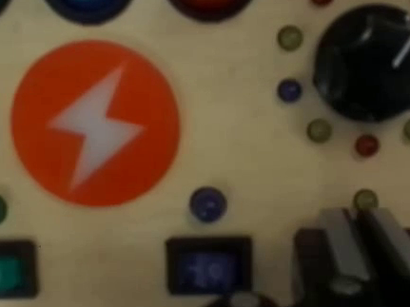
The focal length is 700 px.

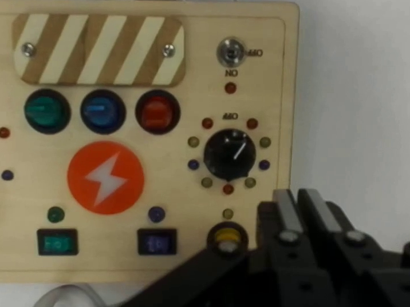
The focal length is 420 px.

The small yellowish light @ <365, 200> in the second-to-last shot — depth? About 16.5 cm
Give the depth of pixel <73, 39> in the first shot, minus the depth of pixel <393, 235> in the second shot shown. -8.9 cm
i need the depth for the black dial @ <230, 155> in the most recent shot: About 20.6 cm
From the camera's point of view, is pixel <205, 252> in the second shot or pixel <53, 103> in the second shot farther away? Pixel <53, 103> in the second shot
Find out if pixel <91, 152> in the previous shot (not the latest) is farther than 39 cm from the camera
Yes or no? No
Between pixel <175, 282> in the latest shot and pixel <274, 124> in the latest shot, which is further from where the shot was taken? Pixel <274, 124> in the latest shot
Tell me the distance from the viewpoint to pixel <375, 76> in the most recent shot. About 23.7 cm
